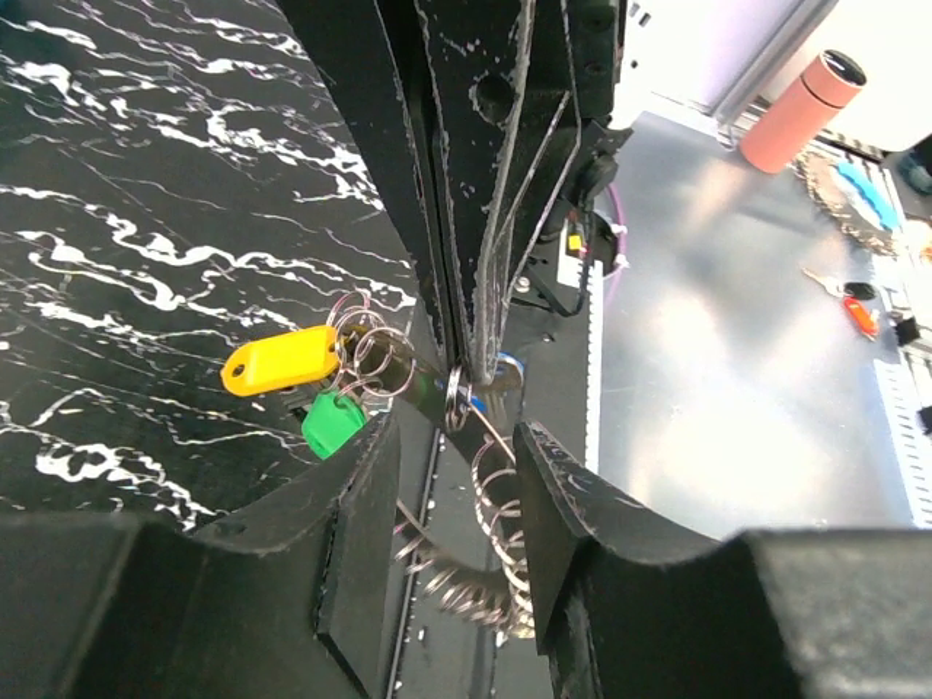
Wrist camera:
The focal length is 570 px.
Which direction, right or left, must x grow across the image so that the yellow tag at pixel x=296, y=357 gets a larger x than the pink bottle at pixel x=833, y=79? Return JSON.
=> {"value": "left"}
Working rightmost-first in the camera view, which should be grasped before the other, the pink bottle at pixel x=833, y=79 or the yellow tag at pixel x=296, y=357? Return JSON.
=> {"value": "the pink bottle"}
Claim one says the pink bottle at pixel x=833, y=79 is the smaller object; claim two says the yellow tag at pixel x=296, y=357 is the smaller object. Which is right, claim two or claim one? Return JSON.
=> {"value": "claim two"}
